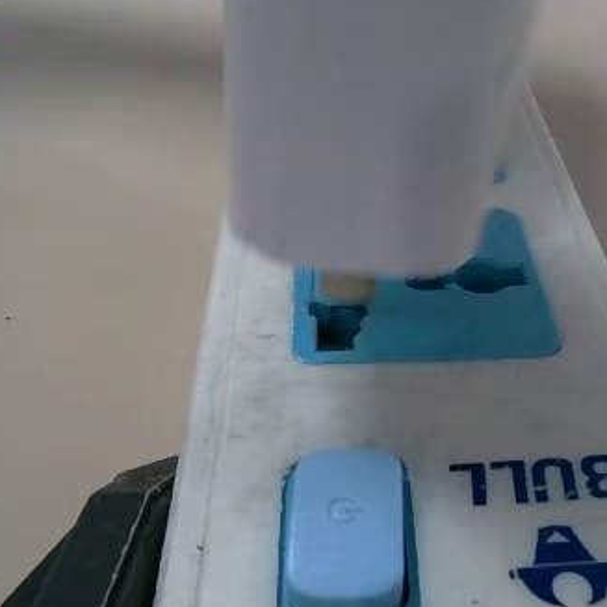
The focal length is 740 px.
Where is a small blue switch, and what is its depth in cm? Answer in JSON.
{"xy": [344, 500], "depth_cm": 7.0}
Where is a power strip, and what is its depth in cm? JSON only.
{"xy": [537, 463], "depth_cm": 7.5}
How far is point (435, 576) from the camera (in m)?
0.067
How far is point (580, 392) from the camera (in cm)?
8.2
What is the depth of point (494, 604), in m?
0.065
